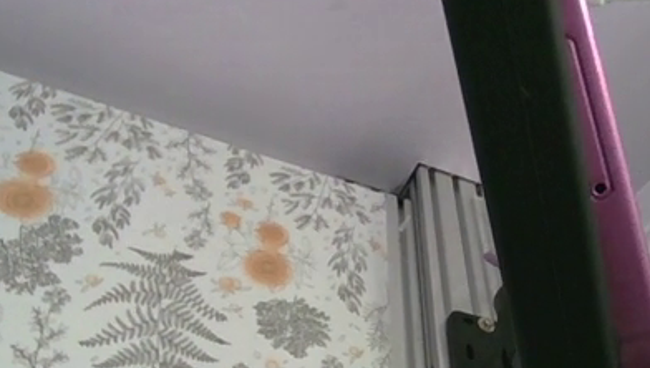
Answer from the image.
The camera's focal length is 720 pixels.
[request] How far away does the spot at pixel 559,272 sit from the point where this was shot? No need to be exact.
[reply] 88 millimetres
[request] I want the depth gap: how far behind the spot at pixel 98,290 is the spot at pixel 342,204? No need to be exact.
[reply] 174 millimetres
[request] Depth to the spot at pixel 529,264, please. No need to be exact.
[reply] 89 millimetres
